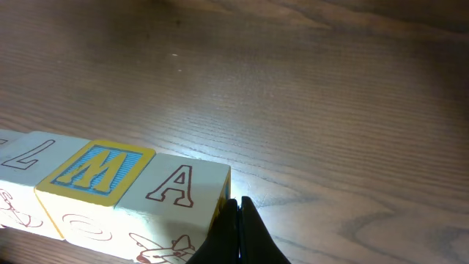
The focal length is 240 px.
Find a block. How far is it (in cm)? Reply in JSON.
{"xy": [80, 193], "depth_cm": 8.5}
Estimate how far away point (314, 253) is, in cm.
27.6
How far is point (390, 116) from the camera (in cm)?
24.6
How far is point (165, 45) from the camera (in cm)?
26.6
